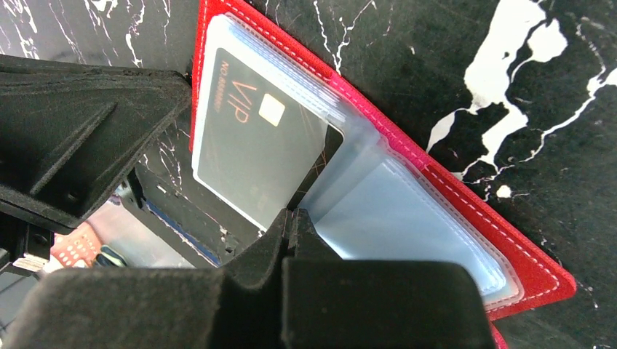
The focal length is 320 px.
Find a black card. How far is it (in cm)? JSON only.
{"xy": [266, 137], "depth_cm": 12.3}
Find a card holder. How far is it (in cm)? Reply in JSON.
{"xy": [543, 286], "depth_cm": 10.4}
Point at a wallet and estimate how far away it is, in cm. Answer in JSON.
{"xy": [298, 147], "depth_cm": 11.7}
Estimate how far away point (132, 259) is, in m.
0.548
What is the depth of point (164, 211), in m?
0.303
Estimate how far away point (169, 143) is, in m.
0.213
